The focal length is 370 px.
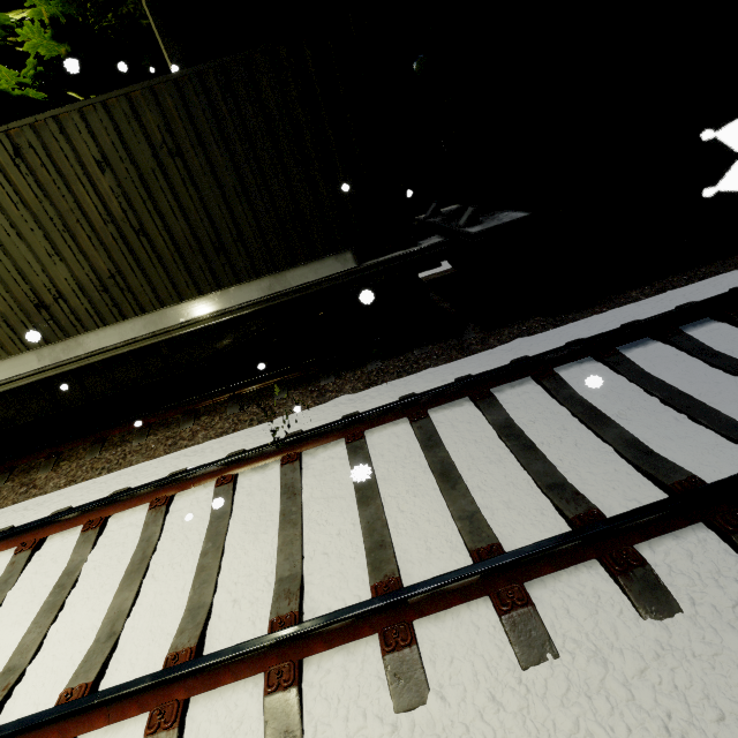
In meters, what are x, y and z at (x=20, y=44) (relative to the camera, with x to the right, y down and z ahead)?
(-7.54, -7.02, 7.98)

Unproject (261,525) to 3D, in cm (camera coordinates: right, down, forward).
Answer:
(-105, 153, 360)

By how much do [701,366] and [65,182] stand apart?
24.4 ft

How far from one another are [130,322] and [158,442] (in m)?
1.84

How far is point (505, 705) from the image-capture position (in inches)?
78.8

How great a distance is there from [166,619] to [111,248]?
14.5 feet

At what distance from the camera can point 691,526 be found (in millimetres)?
2492

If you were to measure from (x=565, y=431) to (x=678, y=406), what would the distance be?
1.01 m

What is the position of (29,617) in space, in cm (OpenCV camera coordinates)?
(-311, 228, 338)

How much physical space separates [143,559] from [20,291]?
13.1ft

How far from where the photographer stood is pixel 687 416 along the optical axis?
3.30 metres

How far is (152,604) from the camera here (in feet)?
10.3

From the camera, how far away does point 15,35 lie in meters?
8.30

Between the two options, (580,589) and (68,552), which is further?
(68,552)

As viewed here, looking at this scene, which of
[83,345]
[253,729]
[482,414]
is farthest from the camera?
[83,345]

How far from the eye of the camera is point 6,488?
18.6 feet

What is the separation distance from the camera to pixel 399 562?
286 centimetres

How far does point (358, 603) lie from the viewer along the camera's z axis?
2.40 meters

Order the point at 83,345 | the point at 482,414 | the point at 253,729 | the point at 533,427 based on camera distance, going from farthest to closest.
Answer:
the point at 83,345 → the point at 482,414 → the point at 533,427 → the point at 253,729

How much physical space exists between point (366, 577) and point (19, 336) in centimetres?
571

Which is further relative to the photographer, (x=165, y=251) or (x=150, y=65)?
(x=150, y=65)

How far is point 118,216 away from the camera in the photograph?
468 cm

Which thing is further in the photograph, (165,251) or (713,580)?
(165,251)
